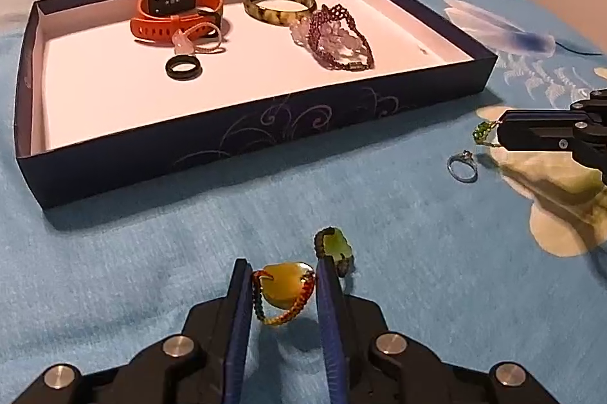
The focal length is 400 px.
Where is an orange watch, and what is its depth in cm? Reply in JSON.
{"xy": [157, 5], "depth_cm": 28.0}
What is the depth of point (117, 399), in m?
0.061
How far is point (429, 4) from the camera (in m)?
0.378
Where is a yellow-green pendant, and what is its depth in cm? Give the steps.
Location: (279, 281)
Edge pixels: (269, 304), (291, 262)
Size in pixels = √((291 − 269)² + (304 − 262)²) = 47 px
Physical size ≈ 1.5 cm
Depth = focal length × physical size ÷ size in pixels = 400 × 1.5 ÷ 47 = 12.8 cm
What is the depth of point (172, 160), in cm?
17.5
